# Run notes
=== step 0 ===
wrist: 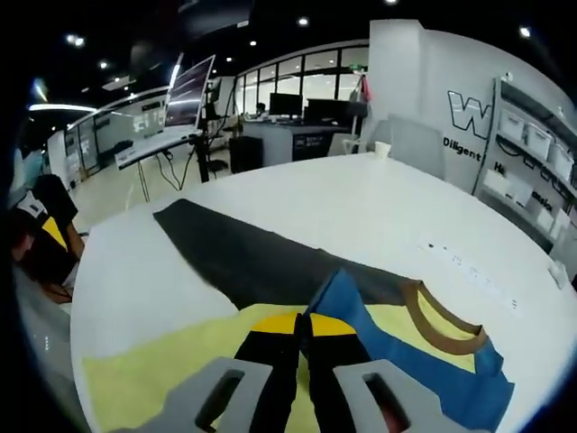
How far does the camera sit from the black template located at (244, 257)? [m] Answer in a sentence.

In this image, the depth of the black template located at (244, 257) is roughly 0.240m.

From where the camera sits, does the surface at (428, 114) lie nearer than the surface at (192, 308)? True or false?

false

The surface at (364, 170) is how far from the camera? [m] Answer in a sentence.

In this image, the depth of the surface at (364, 170) is roughly 0.593m.

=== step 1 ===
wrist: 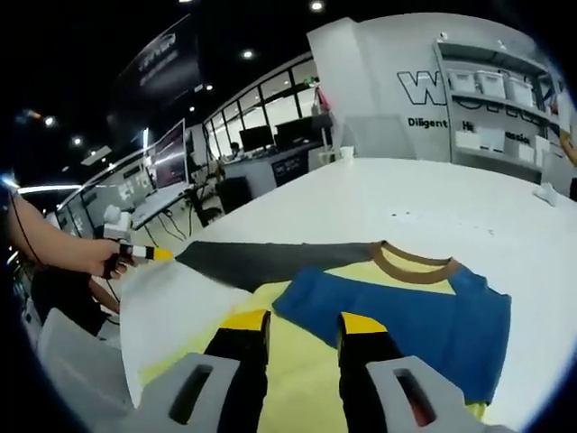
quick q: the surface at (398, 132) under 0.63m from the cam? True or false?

false

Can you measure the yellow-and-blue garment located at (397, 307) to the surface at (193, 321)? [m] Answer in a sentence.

The straight-line distance between the yellow-and-blue garment located at (397, 307) and the surface at (193, 321) is 0.284m.

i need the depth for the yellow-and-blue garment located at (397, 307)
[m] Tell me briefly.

The yellow-and-blue garment located at (397, 307) sits 0.189m from the camera.

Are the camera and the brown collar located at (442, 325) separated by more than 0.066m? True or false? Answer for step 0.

true

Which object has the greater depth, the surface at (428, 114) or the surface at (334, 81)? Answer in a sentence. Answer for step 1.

Of the surface at (428, 114) and the surface at (334, 81), the one sitting further away is the surface at (334, 81).

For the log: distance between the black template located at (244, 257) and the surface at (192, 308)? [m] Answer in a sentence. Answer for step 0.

The segment joining the black template located at (244, 257) and the surface at (192, 308) has a length of 0.096m.

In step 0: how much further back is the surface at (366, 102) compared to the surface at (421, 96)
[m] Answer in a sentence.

Taking the surface at (421, 96) as the reference, the surface at (366, 102) is farther away by 0.418m.

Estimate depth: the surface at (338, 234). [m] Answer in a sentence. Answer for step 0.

Relative to the camera, the surface at (338, 234) sits at a depth of 0.295m.

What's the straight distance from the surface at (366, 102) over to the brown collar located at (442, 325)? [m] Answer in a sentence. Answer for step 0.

Taking depth into account, the surface at (366, 102) and the brown collar located at (442, 325) are 2.548m apart.

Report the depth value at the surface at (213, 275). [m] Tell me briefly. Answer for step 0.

The depth of the surface at (213, 275) is 0.211m.

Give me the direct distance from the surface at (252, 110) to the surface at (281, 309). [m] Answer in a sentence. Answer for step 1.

The direct distance between the surface at (252, 110) and the surface at (281, 309) works out to 5.066m.

